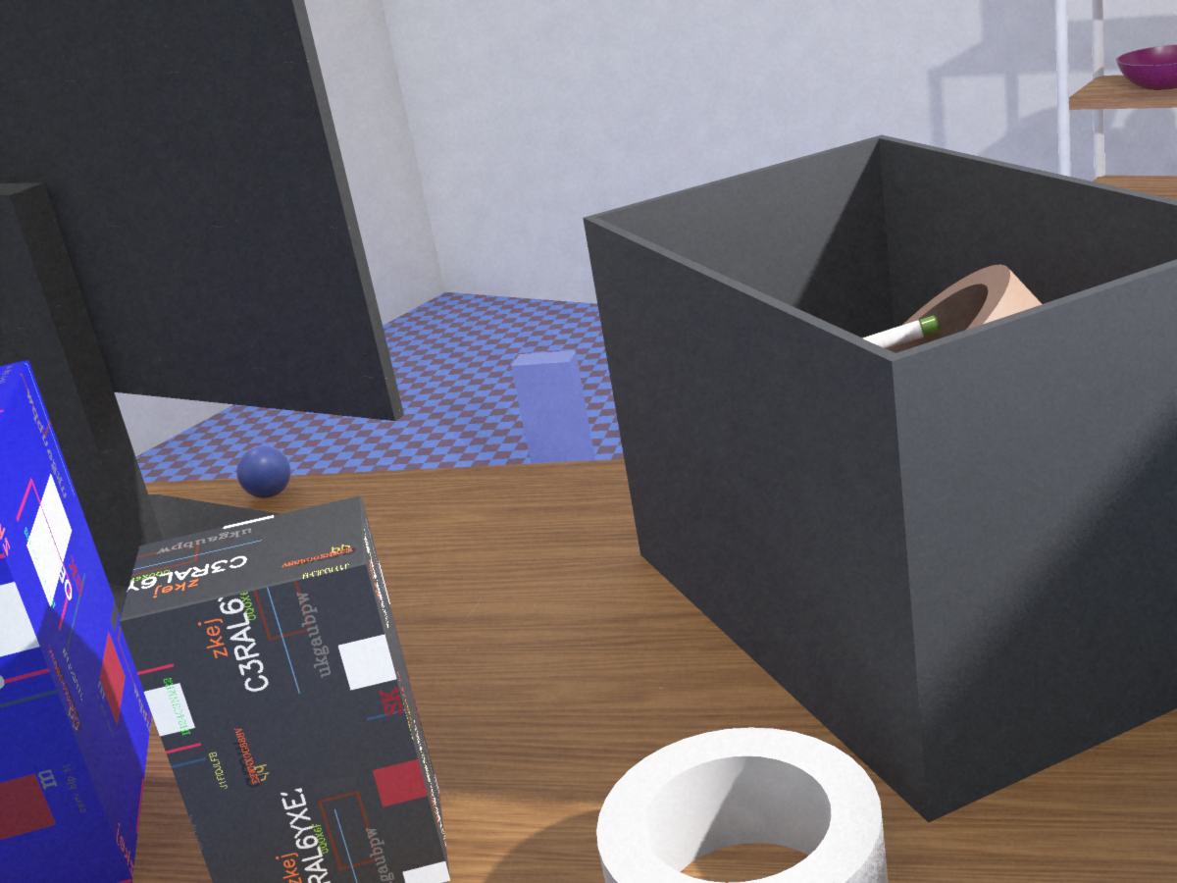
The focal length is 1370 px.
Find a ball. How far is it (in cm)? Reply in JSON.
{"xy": [263, 471], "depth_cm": 101.0}
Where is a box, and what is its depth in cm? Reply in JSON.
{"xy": [286, 701], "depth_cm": 56.7}
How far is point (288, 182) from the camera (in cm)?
71.1
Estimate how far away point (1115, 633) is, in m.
0.609
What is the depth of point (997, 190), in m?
0.735
